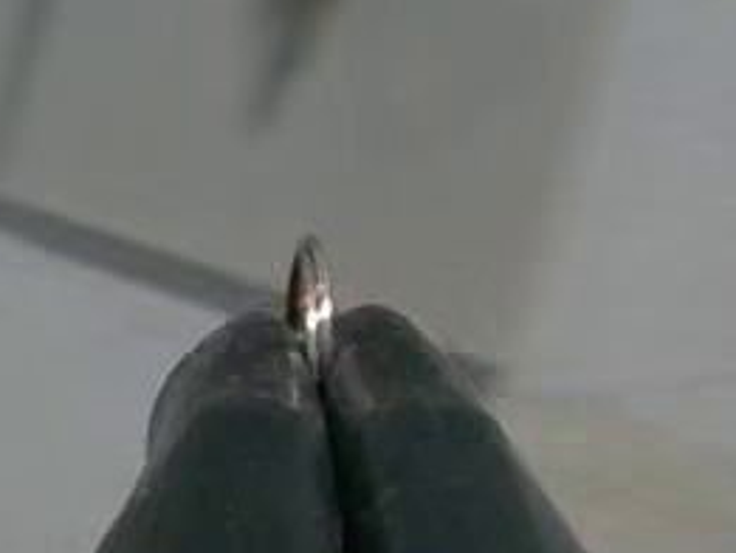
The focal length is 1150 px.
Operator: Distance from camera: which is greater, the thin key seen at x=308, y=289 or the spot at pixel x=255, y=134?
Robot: spot at pixel x=255, y=134
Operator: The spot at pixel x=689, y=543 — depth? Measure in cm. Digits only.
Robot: 27.3
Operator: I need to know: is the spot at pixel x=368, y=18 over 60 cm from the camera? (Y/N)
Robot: N.
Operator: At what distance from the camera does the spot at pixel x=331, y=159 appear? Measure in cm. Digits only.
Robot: 27.1
